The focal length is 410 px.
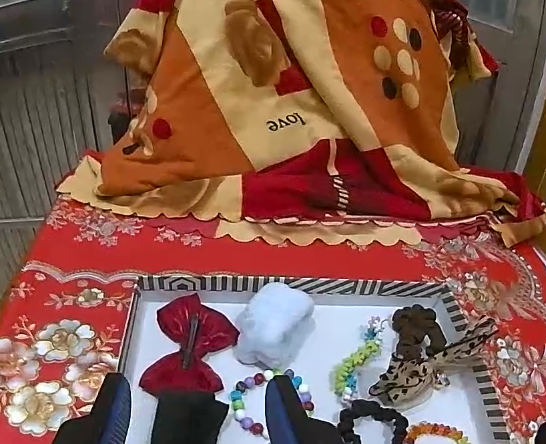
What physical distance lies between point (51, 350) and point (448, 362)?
380 millimetres

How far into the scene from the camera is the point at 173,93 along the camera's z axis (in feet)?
1.82

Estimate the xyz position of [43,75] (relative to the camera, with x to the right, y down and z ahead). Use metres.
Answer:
(-0.418, -0.301, 0.667)

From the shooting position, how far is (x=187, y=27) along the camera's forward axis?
0.55 metres

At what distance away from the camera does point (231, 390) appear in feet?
1.07

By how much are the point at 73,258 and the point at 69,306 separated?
0.08 meters

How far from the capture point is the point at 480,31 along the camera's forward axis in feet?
2.27

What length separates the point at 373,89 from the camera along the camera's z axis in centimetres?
61.2

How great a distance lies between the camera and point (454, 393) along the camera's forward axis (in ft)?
1.15

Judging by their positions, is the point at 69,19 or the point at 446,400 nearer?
the point at 446,400

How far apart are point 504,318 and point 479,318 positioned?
1.70 inches

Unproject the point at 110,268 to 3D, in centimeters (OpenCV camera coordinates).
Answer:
(-18.4, 5.0, 43.9)

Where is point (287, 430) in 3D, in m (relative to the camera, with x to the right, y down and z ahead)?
(0.005, 0.050, 0.091)

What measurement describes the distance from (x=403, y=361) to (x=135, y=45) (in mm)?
589

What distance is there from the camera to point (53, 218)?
19.09 inches

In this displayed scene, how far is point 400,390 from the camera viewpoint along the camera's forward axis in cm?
32.8

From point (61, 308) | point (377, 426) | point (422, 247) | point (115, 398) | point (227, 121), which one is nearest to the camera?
point (115, 398)

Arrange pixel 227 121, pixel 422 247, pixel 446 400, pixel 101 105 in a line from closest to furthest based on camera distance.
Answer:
1. pixel 446 400
2. pixel 422 247
3. pixel 227 121
4. pixel 101 105

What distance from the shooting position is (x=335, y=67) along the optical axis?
23.27 inches

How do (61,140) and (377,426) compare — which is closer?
(377,426)

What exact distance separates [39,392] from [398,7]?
0.71 meters

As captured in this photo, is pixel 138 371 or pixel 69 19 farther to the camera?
pixel 69 19

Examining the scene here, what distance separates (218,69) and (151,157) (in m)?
0.16
